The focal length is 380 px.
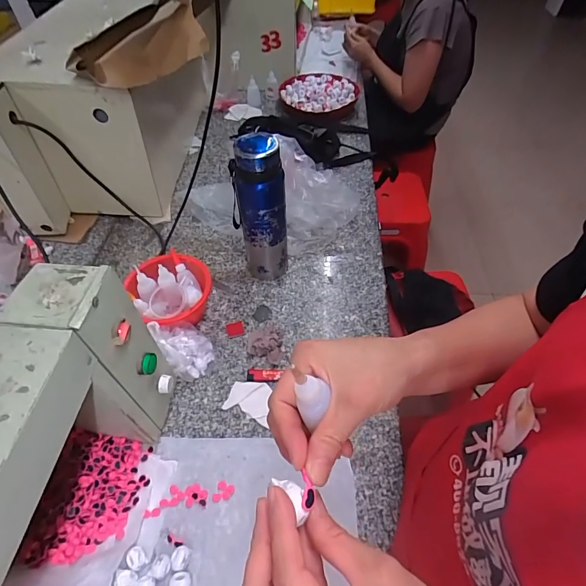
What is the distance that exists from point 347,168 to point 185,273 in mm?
511

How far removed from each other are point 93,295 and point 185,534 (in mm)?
338

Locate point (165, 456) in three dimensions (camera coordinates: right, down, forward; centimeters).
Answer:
(-18.4, 23.7, 55.1)

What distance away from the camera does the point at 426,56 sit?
1.119m

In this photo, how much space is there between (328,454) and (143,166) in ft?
2.533

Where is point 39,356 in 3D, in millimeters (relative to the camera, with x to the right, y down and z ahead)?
(-221, 55, 332)

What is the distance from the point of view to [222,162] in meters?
1.015

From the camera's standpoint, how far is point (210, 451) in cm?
55.7

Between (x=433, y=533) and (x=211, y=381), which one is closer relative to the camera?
(x=433, y=533)

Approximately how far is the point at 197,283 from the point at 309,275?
21.9 centimetres

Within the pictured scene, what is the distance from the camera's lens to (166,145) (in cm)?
97.1

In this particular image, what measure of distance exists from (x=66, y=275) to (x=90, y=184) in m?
0.498

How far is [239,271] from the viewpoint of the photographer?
0.778m

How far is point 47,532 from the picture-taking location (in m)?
0.466

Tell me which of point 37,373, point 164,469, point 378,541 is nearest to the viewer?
point 37,373

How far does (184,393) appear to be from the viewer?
2.019 ft

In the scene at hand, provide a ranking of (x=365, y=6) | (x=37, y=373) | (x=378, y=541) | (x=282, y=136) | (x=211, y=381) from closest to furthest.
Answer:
(x=37, y=373)
(x=378, y=541)
(x=211, y=381)
(x=282, y=136)
(x=365, y=6)

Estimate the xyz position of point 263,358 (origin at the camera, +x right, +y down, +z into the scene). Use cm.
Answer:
(-4.9, 11.2, 64.7)

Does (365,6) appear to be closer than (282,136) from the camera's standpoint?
No

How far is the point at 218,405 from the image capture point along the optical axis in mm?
602

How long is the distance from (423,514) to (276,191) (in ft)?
1.526

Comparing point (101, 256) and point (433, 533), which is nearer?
point (433, 533)

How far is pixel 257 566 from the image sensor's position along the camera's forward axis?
0.658ft
